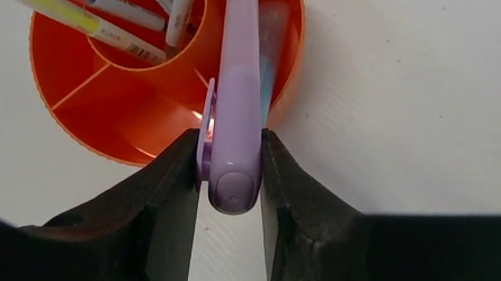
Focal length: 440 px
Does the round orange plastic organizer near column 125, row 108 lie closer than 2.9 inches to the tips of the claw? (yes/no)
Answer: no
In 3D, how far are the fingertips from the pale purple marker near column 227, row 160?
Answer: roughly 3 centimetres
